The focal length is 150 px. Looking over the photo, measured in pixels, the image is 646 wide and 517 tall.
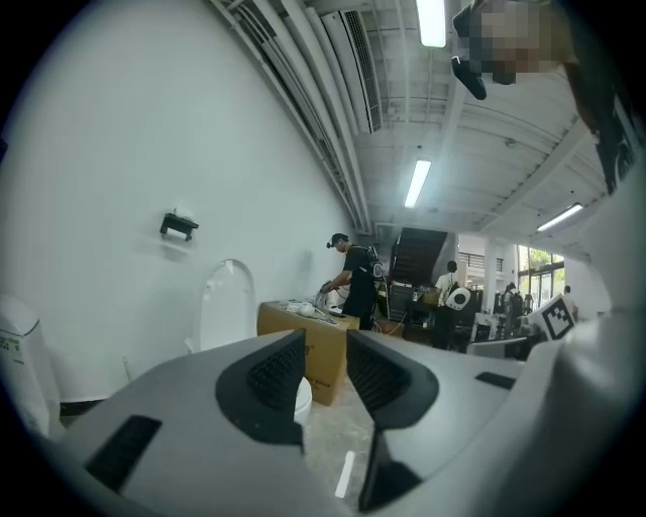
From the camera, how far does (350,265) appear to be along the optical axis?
1.681 metres

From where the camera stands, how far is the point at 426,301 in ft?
8.964

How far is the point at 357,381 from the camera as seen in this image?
90mm

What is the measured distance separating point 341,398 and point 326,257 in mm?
2059

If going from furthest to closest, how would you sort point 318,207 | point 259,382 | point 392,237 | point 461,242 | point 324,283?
point 392,237 > point 461,242 > point 324,283 > point 318,207 > point 259,382

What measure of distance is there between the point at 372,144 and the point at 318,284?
2.284 meters

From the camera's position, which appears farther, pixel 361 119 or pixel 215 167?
pixel 361 119

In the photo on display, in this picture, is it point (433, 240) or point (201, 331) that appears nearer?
point (201, 331)

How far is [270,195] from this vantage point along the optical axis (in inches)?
48.81

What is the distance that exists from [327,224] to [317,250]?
1.763ft

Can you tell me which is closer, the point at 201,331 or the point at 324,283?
the point at 201,331

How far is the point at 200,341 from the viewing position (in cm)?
55.5

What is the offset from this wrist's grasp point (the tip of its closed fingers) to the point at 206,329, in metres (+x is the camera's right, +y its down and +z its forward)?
(-0.594, 0.302, 0.490)

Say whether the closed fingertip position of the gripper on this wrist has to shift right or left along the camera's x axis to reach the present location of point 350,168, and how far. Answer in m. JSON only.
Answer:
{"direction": "right", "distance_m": 0.354}

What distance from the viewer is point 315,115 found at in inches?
50.39

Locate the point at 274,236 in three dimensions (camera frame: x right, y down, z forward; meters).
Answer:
(-0.476, -0.196, 1.369)

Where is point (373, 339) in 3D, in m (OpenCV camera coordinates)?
(0.033, 0.056, 0.095)

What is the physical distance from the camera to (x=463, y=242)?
10.687ft

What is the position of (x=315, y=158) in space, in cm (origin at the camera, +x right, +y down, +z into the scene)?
(-13.3, -135.9, 185.6)

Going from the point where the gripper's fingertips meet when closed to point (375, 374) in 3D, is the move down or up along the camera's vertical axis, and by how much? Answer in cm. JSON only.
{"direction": "down", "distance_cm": 1.8}

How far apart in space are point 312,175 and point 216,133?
1315 millimetres

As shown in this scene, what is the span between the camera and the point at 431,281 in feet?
13.435

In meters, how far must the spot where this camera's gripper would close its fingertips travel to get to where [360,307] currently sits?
1.661

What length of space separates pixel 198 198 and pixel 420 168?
2296 millimetres

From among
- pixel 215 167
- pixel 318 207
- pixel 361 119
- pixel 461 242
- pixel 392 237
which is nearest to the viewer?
pixel 215 167

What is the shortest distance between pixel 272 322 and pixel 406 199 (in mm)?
2654

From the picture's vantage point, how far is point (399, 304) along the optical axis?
3.563 metres
